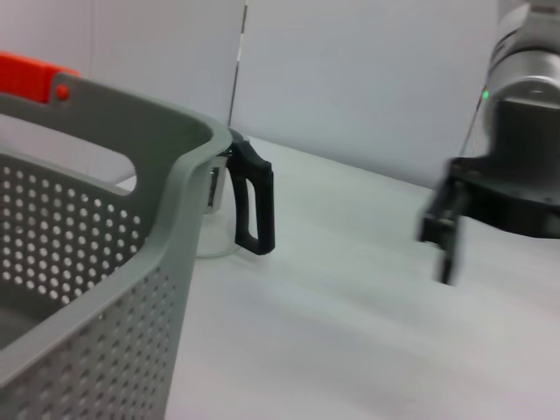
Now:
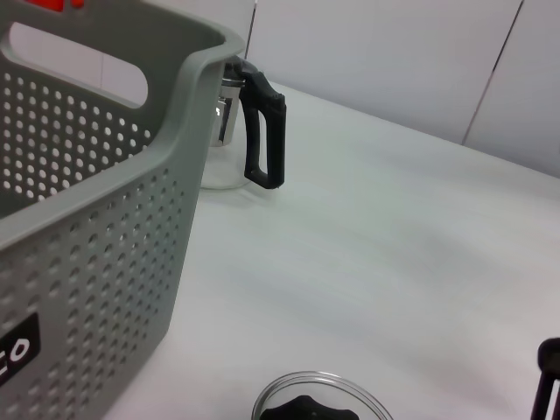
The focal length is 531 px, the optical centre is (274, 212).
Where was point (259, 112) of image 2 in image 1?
[247, 180]
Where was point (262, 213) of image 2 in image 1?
[254, 279]
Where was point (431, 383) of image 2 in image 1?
out of view
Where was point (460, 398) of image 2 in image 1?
out of view
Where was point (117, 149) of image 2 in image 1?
[107, 234]
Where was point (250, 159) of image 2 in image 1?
[240, 225]
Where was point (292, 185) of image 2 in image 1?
[283, 246]
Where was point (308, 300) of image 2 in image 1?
[306, 373]
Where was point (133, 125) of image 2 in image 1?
[122, 211]
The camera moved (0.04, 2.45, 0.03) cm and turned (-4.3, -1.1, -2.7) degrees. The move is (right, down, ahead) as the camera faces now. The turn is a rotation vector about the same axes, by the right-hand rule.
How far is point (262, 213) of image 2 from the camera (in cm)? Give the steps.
Same point in image 1: (254, 279)
Lens distortion: small
Corrected for the turn = (254, 279) rotated by (4.3, 1.1, 2.7) degrees = (262, 238)
Shift in y = 238 − 213 = 25 px
Pixels from centre = 238 − 212 = 26 px
Depth = (focal length × move down − pixels from centre × move ahead) / shift = (531 × 2.45 − 26 × 0.03) / 25 = (1300.95 − 0.78) / 25 = 1300.17 / 25 = 52.0 cm
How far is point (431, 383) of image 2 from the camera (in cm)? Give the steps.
Same point in image 1: out of view, so can't triangulate
Depth ≈ 36.4 cm
